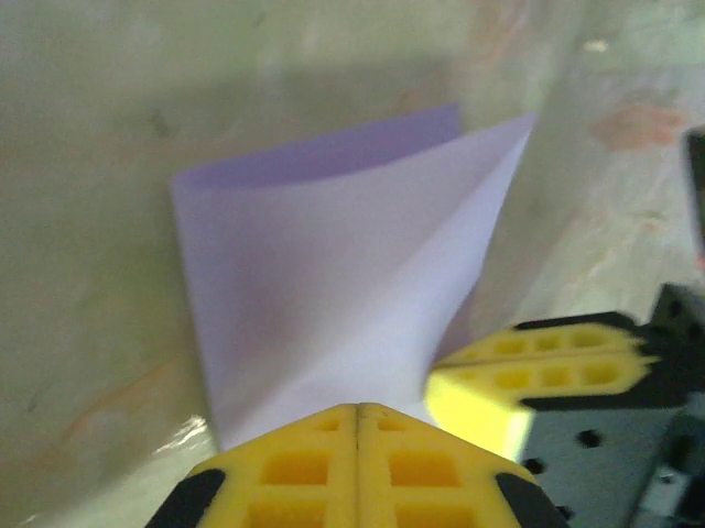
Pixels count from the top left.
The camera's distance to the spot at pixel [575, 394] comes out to 12 cm.
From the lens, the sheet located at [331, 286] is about 11 cm away.
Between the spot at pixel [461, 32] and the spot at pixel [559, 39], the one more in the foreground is the spot at pixel [461, 32].
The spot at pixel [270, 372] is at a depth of 11 cm.
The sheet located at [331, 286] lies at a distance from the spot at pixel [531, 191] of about 11 cm.
